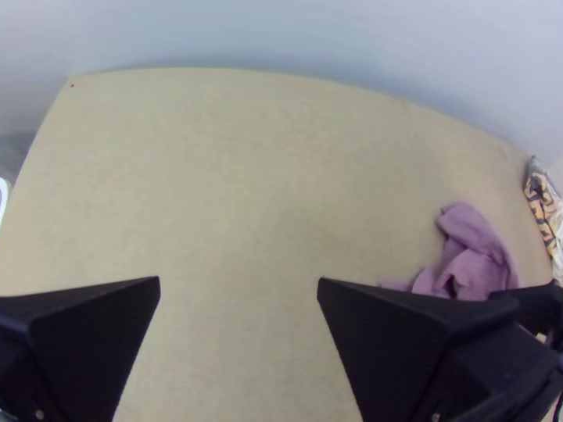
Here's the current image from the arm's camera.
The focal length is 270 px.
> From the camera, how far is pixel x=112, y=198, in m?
0.269 m.
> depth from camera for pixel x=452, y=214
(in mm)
340 mm.
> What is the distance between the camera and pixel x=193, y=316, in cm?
24.0 cm.
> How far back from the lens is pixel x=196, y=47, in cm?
35.1 cm.
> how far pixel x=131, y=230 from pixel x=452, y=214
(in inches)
16.7 in.
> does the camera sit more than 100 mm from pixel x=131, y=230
Yes.
